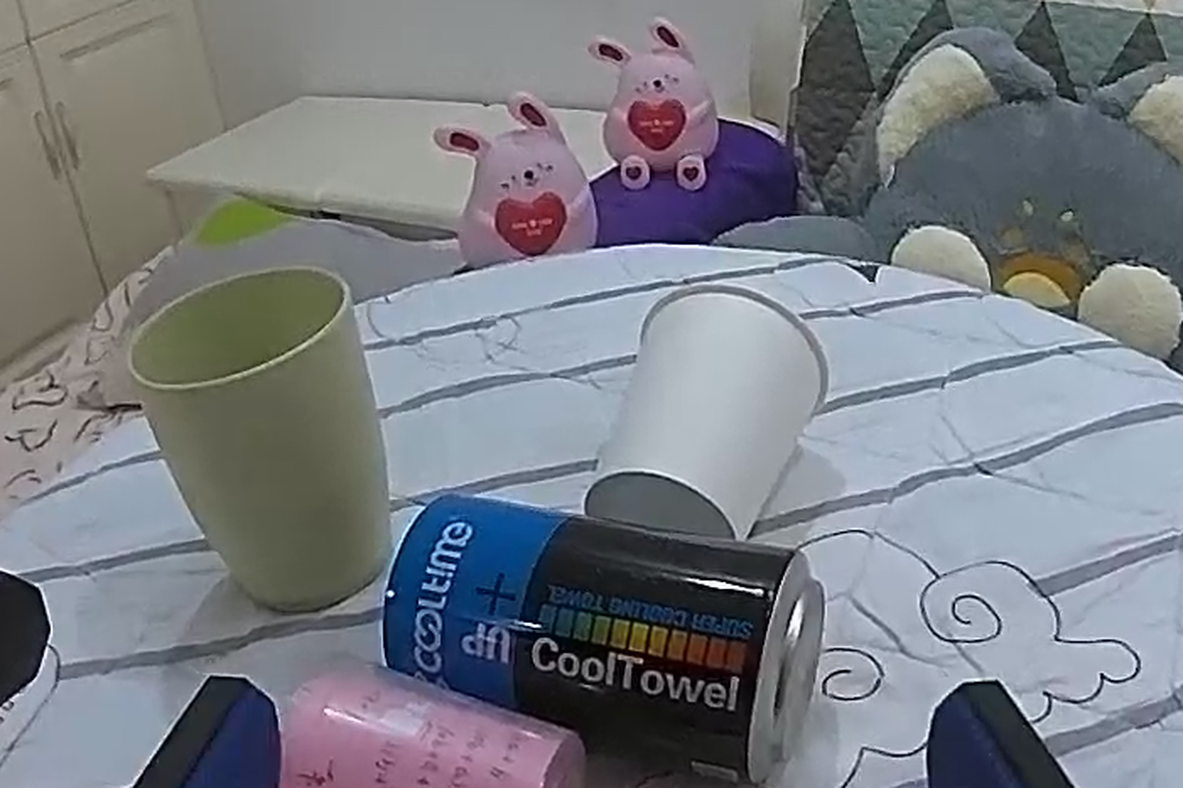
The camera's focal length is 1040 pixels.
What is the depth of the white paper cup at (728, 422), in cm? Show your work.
Physical span: about 6.0 cm
Opposite edges: (626, 388), (795, 445)
Span in pixels = sqrt((795 - 626)^2 + (445 - 388)^2) = 178 px
Distance from the camera = focal length * physical span / span in pixels = 1040 * 6.0 / 178 = 35.1 cm
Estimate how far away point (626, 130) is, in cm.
99.3
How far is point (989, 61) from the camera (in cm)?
88.7
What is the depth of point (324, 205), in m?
1.400
